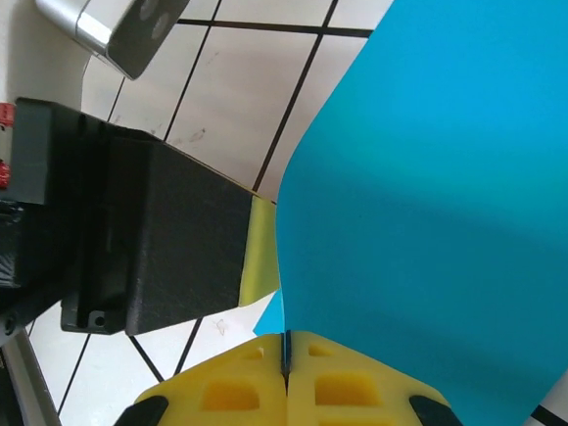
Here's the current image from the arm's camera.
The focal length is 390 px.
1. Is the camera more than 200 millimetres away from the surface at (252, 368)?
No
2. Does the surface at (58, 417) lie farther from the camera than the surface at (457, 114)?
Yes
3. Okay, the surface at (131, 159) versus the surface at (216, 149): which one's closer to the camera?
The surface at (131, 159)
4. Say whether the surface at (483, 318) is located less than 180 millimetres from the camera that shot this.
Yes
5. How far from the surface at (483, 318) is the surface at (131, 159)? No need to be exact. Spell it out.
One hundred fifteen millimetres
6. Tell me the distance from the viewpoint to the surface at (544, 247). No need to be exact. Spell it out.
One hundred nine millimetres
